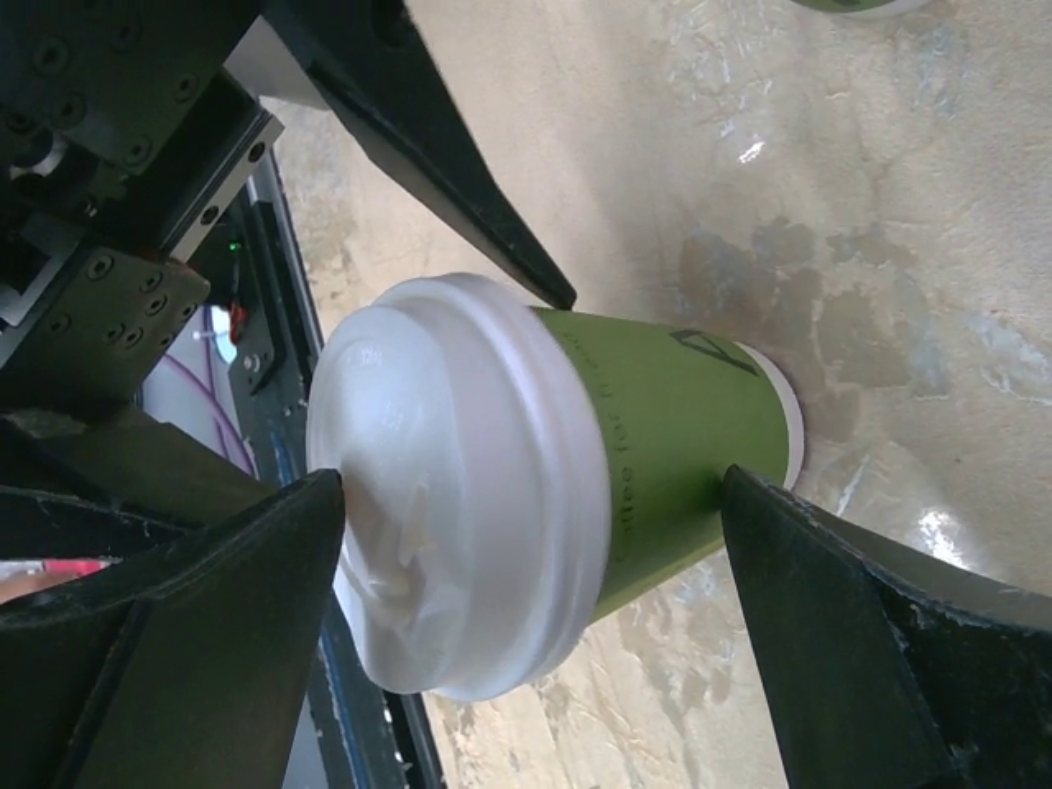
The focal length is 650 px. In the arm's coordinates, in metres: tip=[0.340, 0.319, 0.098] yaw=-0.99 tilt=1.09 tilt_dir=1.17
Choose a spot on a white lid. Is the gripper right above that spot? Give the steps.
White lid: at (451, 415)
Going straight down, the gripper lands at: (532, 482)
Gap right in the picture ≈ 0.019 m (measured parallel to the ground, though from here the point appears left of the landing spot)
Gap up in the picture ≈ 0.018 m
Picture right, in the arm's axes = (cos(yaw), sin(yaw)) = (cos(-0.99), sin(-0.99)) = (0.549, -0.836)
Picture up, in the arm's axes = (-sin(yaw), cos(yaw)) = (0.836, 0.549)
Move = gap right × picture right + gap up × picture up = 0.019 × (0.549, -0.836) + 0.018 × (0.836, 0.549) = (0.025, -0.006) m
Goal = tip + move = (0.340, 0.319) + (0.025, -0.006) = (0.365, 0.313) m
Length of the move = √(0.025² + (-0.006)²) = 0.026 m
Lined up (within 0.02 m)? 0.026 ≥ 0.02, so no
